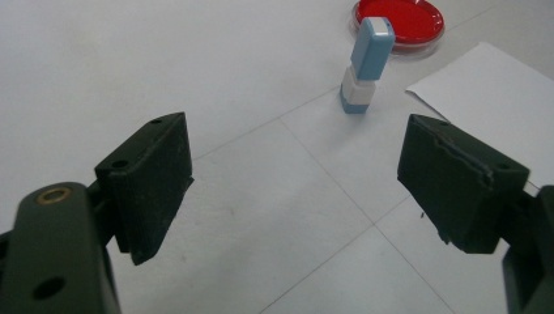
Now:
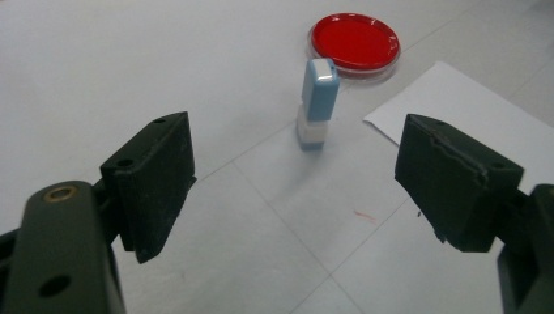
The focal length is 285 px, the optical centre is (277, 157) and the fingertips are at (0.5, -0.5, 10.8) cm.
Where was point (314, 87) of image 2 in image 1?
[370, 43]
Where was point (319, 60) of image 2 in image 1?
[374, 18]
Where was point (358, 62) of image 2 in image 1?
[402, 36]
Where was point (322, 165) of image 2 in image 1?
[365, 127]
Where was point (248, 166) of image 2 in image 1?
[294, 123]
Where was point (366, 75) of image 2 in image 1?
[409, 49]
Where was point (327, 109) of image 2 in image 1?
[378, 68]
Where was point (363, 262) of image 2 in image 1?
[406, 215]
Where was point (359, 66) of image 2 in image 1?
[403, 39]
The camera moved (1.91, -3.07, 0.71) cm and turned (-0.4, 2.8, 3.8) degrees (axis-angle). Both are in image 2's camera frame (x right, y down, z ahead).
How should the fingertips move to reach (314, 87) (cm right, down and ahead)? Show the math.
In image 1: (370, 43)
Lens distortion: small
With the camera's turn undone = (370, 43) rotated by (0.4, -2.8, -3.8) degrees = (347, 37)
Parallax in y = 37 - 87 = -50 px
Pixels from centre = 37 - 157 = -120 px
Depth = (focal length * move down - pixels from centre * move ahead) / parallax = (285 * (-3.07) - (-120) * 0.71) / (-50) = (-874.95 - (-85.2)) / (-50) = -789.75 / (-50) = 15.8 cm
Right of the camera = (x - centre x) * depth / focal length = (314 - 277) * 15.8 / 285 = 2.1 cm
Down from the camera = (y - centre y) * depth / focal length = (87 - 157) * 15.8 / 285 = -3.9 cm
From the fingertips = (right, down, depth) - fingertips = (2.1, -3.9, 15.8) - (0.5, -0.5, 10.8) = (1.6, -3.4, 5.0) cm
Between the fingers? no
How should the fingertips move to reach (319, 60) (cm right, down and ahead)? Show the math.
In image 1: (374, 18)
Lens distortion: small
With the camera's turn undone = (374, 18) rotated by (0.4, -2.8, -3.8) degrees = (350, 12)
Parallax in y = 12 - 60 = -48 px
Pixels from centre = 12 - 157 = -145 px
Depth = (focal length * move down - pixels from centre * move ahead) / parallax = (285 * (-3.07) - (-145) * 0.71) / (-48) = (-874.95 - (-102.95)) / (-48) = -772 / (-48) = 16.1 cm
Right of the camera = (x - centre x) * depth / focal length = (319 - 277) * 16.1 / 285 = 2.4 cm
Down from the camera = (y - centre y) * depth / focal length = (60 - 157) * 16.1 / 285 = -5.5 cm
From the fingertips = (right, down, depth) - fingertips = (2.4, -5.5, 16.1) - (0.5, -0.5, 10.8) = (1.9, -5.0, 5.3) cm
Between the fingers? no
